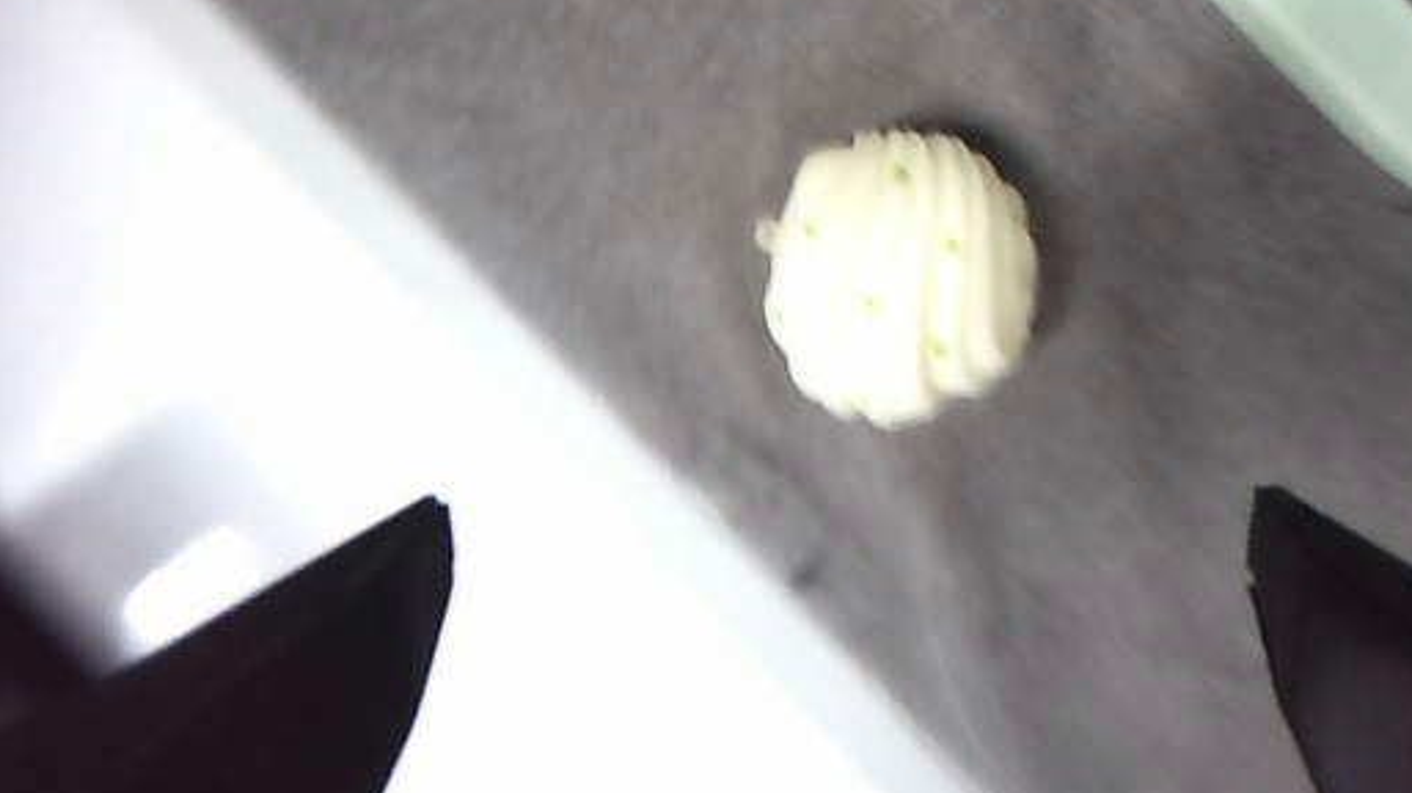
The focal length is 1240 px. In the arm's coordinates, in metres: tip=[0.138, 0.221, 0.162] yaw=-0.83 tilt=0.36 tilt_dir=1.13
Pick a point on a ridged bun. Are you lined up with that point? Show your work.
Ridged bun: at (898, 273)
Going straight down, the gripper lands at: (937, 367)
Gap right in the image ≈ -0.007 m
Gap up in the image ≈ 0.019 m
Image right, in the arm's axes = (cos(yaw), sin(yaw)) = (cos(-0.83), sin(-0.83)) = (0.675, -0.738)
Image up, in the arm's axes = (-sin(yaw), cos(yaw)) = (0.738, 0.675)
Move = gap right * image right + gap up * image up = -0.007 * (0.675, -0.738) + 0.019 * (0.738, 0.675) = (0.009, 0.018) m
Target = tip + move = (0.138, 0.221) + (0.009, 0.018) = (0.147, 0.239) m
Length of the move = sqrt(0.009^2 + 0.018^2) = 0.02012 m
Lined up (within 0.02 m)? 0.02012 >= 0.02, so no
